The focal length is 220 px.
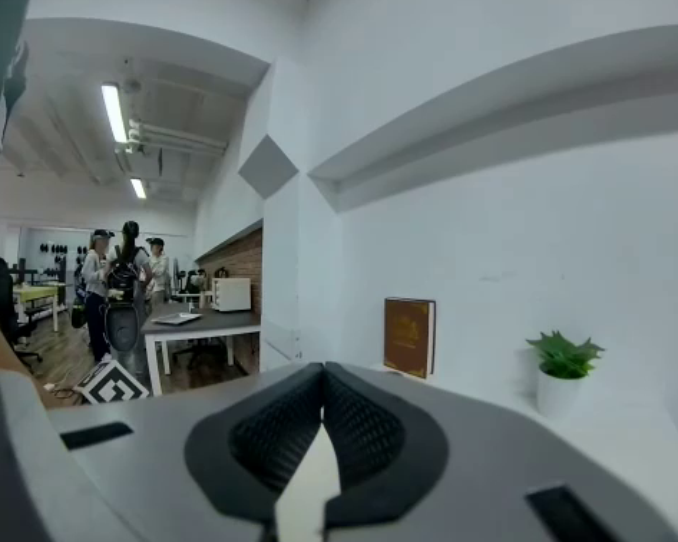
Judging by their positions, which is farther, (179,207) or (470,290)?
(179,207)

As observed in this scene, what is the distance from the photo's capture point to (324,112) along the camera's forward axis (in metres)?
0.737

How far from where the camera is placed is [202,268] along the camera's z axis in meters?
4.168

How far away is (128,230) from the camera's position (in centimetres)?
170.2

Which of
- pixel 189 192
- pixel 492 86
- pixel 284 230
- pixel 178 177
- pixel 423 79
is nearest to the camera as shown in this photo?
pixel 492 86

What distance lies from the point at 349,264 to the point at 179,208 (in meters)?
5.217

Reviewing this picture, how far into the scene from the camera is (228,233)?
1975 millimetres

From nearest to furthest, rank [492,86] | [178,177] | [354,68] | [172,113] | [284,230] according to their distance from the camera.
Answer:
[492,86] < [354,68] < [284,230] < [172,113] < [178,177]

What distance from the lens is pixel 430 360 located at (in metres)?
0.582

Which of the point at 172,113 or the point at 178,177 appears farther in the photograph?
the point at 178,177

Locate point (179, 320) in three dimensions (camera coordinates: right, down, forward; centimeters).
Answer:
(-100.8, 33.3, 116.5)

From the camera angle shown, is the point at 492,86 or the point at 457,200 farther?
the point at 457,200

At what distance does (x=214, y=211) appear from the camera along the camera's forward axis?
271.9 cm

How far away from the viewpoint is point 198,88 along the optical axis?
62.46 inches

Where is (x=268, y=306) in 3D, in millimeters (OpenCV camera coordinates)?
(-341, 175, 1016)

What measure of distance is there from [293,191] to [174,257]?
492.2 centimetres

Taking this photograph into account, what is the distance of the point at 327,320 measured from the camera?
88.0 cm

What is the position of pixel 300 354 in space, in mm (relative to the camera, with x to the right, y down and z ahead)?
(-144, 322, 791)

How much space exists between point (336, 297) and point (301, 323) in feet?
0.616

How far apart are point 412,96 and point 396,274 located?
0.525m

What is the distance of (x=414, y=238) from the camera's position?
0.650 meters

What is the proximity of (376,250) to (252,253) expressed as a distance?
1.361m

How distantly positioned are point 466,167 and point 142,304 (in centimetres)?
277.8
